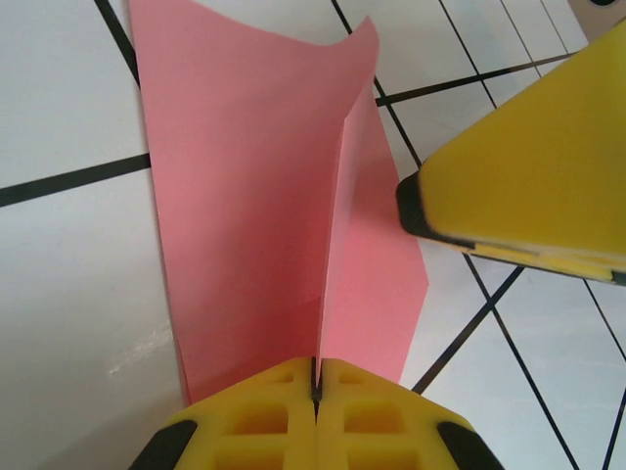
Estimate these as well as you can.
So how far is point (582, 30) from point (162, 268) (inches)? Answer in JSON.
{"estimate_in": 20.5}
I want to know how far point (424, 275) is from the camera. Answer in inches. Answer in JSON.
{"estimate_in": 5.8}
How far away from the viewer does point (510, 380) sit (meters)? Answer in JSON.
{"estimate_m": 0.161}
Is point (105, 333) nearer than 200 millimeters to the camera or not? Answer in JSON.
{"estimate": true}
